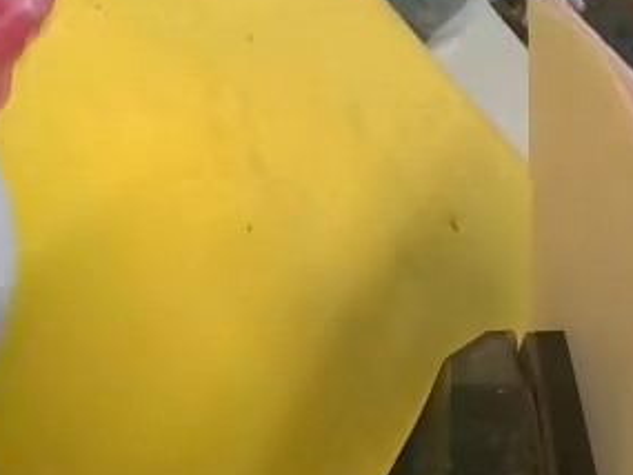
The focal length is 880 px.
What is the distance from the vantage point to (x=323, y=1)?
360mm

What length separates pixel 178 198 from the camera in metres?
0.217

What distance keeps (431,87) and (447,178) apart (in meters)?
0.067

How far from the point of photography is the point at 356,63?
34.1 cm

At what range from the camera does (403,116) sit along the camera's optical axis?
1.113 ft

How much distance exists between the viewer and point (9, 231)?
154 mm

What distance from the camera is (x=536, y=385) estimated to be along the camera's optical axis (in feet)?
0.232

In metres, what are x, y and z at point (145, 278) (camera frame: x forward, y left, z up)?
(0.192, 0.035, -0.009)

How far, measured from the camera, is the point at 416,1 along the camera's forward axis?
446mm

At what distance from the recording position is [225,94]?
0.854ft

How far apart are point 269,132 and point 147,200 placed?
0.211 ft

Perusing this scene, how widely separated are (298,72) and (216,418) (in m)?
0.152

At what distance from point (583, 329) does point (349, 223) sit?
19.5 centimetres

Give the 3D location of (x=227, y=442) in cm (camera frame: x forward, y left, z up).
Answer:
(17.8, 1.7, -4.1)

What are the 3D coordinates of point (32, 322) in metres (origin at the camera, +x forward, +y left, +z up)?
(0.165, 0.049, -0.015)

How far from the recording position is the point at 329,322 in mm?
225
